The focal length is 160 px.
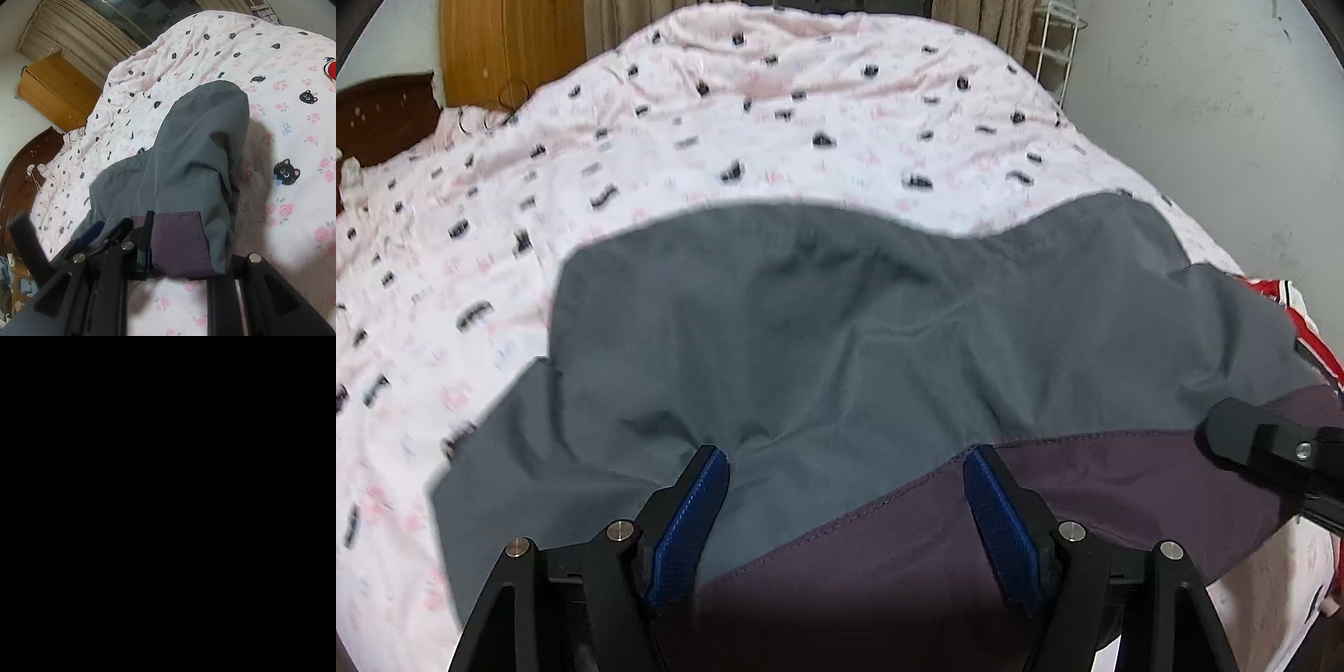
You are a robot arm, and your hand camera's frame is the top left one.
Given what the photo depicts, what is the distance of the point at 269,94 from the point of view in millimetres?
192

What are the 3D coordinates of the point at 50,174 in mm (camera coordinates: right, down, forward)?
(-1013, 48, 1100)

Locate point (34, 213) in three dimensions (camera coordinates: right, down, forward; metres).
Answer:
(-1.046, 0.342, 0.882)

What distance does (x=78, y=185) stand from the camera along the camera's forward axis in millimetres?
611

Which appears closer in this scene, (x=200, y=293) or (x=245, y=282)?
(x=245, y=282)

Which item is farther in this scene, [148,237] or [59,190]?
[59,190]

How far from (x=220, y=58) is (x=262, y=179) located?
404mm

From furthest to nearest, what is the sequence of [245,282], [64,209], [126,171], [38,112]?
1. [38,112]
2. [64,209]
3. [126,171]
4. [245,282]

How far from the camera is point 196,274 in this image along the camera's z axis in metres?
0.063

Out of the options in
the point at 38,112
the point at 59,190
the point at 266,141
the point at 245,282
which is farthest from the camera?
the point at 38,112

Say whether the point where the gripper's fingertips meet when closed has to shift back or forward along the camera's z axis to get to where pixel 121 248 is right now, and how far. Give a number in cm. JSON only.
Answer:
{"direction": "back", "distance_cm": 5.3}

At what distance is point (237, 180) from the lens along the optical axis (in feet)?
0.547

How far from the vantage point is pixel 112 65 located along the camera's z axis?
1.634 meters

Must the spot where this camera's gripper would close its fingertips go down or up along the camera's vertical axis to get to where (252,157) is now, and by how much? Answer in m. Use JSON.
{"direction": "up", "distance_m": 0.055}

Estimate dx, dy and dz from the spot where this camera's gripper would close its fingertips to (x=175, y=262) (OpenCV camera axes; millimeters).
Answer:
(4, 4, -59)

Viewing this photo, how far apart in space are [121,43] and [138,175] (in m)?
1.951

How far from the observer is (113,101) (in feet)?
2.611

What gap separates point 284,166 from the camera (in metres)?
0.132

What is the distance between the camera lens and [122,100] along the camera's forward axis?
0.770 m

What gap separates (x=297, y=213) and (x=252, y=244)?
49mm

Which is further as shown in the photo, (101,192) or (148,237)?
(101,192)

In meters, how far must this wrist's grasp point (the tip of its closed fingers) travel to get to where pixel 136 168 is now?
0.125

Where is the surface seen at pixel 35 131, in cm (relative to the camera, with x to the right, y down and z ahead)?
(-157.0, -46.1, 137.2)

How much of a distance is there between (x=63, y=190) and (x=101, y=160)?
44.3 cm

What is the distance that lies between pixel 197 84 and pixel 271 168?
303 millimetres

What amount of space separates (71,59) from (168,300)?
2519 millimetres

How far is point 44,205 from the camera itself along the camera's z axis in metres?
0.858
